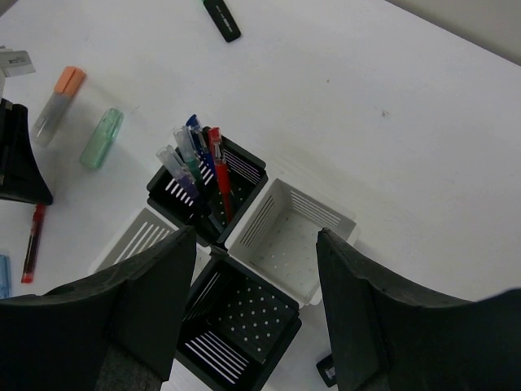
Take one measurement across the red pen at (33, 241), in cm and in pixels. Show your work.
Real span ≈ 9.5 cm
Edge pixels: (26, 283), (40, 204)
Apparent span = √((40 − 26)² + (283 − 204)²) = 80 px
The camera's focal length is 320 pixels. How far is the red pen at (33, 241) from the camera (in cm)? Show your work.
Distance = focal length × real span ÷ apparent span = 320 × 9.5 ÷ 80 = 38.0 cm
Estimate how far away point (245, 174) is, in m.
0.31
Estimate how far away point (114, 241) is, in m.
0.27
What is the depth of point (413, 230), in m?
0.34
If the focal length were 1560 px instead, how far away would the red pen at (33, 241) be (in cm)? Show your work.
Distance = focal length × real span ÷ apparent span = 1560 × 9.5 ÷ 80 = 185.2 cm
